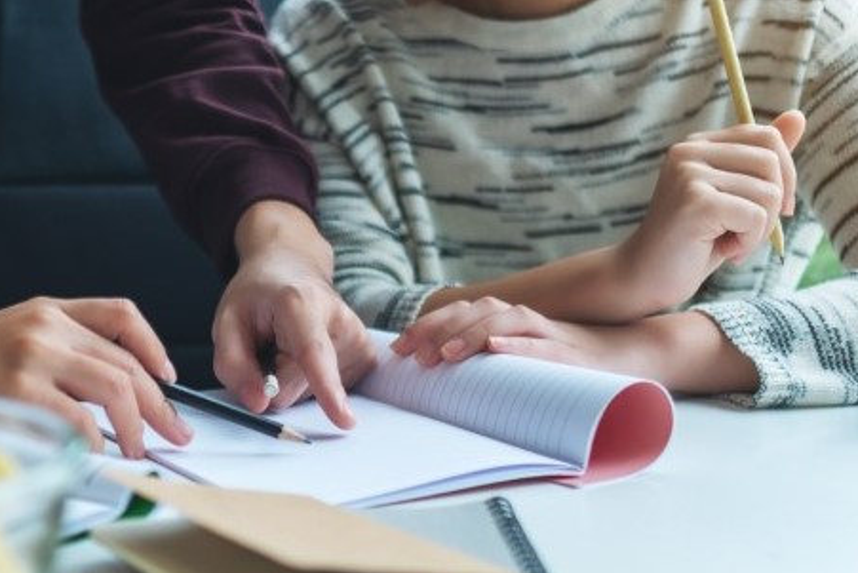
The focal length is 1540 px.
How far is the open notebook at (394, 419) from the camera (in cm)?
88.1
